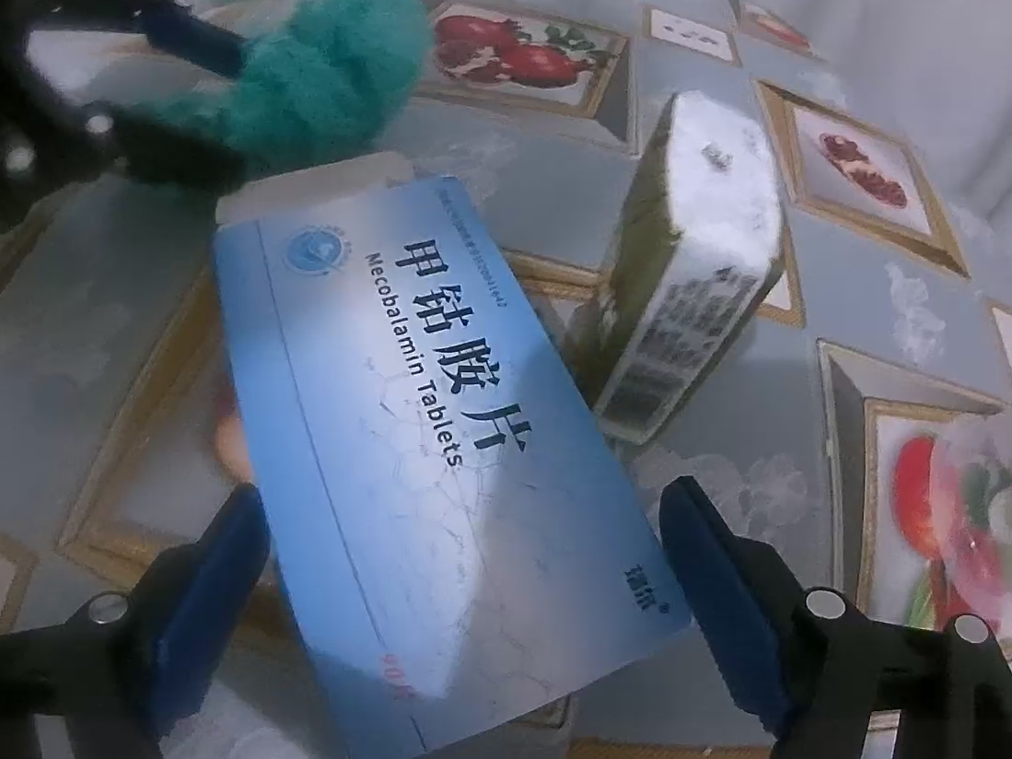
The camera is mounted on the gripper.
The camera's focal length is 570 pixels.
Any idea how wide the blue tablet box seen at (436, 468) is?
69 millimetres.
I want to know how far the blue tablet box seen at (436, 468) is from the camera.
109 millimetres.
